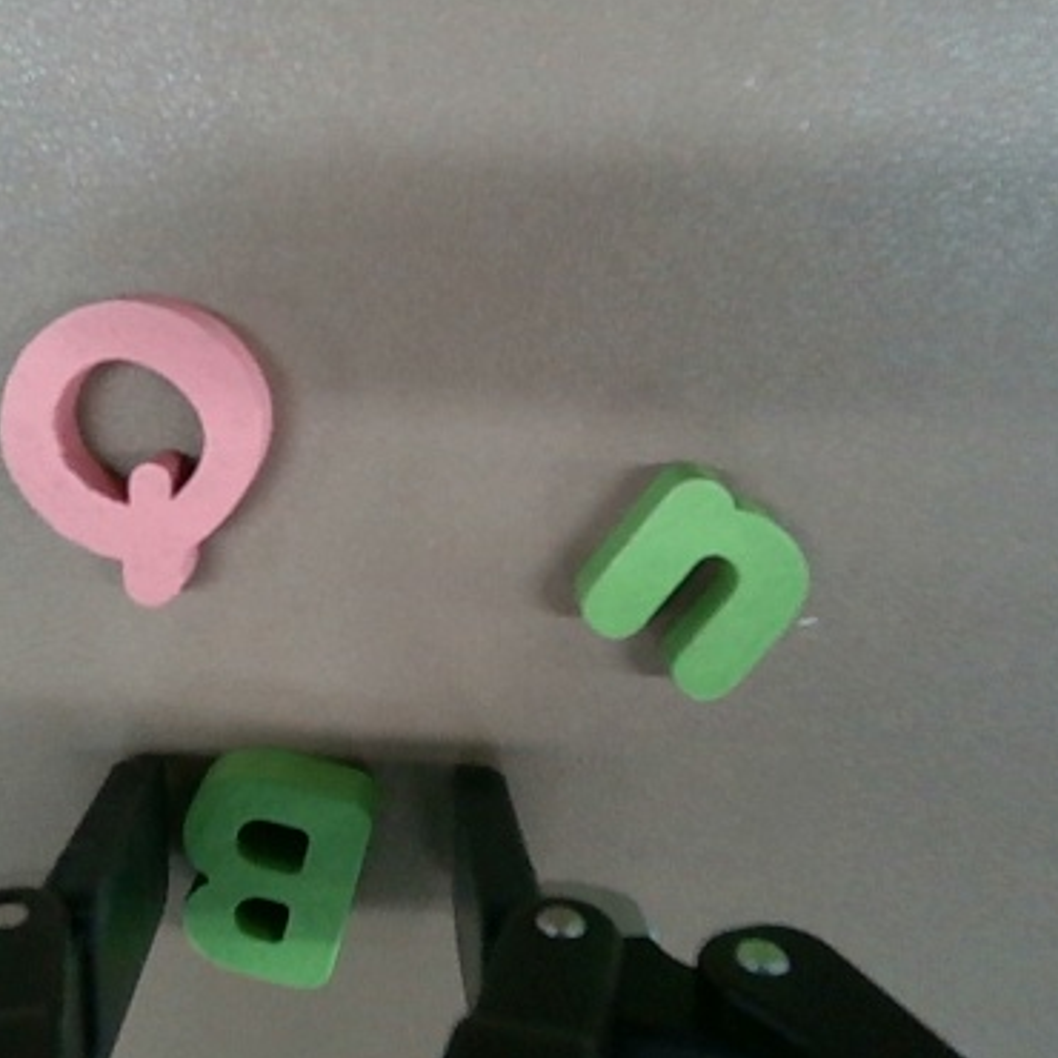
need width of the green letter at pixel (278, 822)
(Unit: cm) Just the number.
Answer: 2.4
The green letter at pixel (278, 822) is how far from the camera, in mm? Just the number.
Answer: 157
